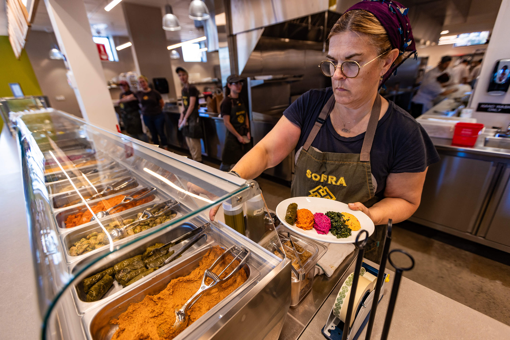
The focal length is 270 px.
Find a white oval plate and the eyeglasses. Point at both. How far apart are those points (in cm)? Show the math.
White oval plate: pixel (323, 209), depth ≈ 70.5 cm
Eyeglasses: pixel (344, 67), depth ≈ 69.1 cm
Difference in the image plane ≈ 37.1 cm
Depth difference = 70.5 - 69.1 = 1.4 cm
Total distance = √(difference in the image plane² + depth difference²) = √(37.1² + 1.4²) = 37.1 cm
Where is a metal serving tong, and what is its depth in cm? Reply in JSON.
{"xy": [215, 279], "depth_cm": 53.1}
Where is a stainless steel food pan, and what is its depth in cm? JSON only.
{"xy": [133, 253], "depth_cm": 64.0}
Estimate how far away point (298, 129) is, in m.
0.917
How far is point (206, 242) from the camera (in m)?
0.636
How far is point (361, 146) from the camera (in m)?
0.790
